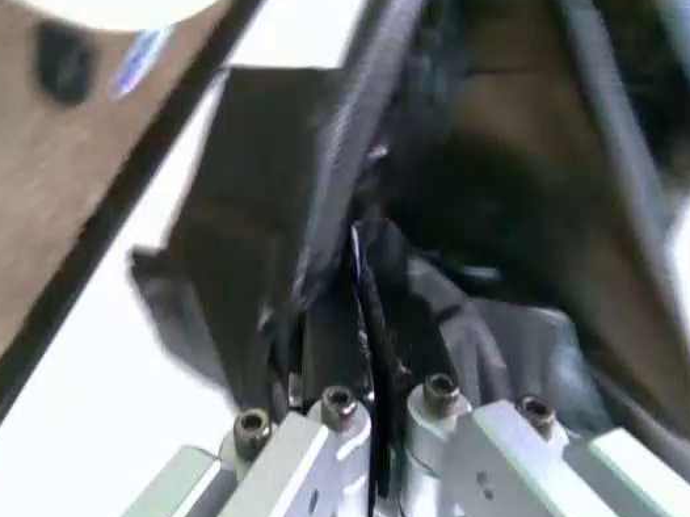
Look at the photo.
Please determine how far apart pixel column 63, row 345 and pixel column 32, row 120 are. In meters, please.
0.182m.

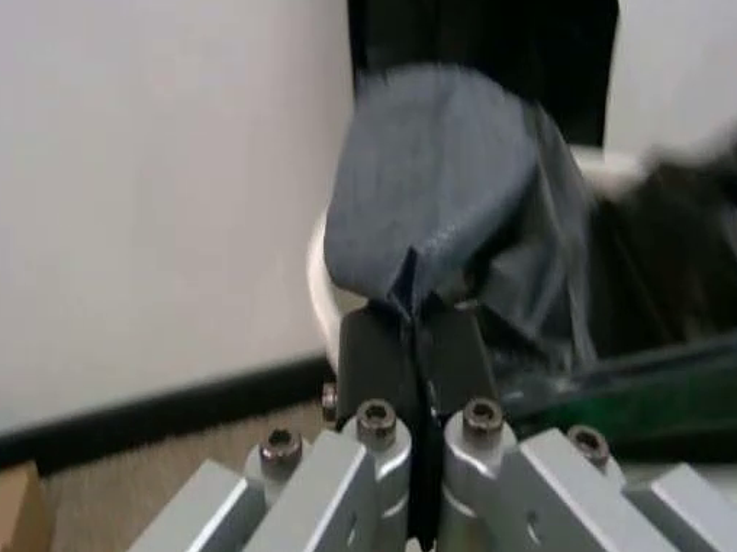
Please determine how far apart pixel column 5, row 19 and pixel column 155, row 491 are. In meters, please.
0.347m.

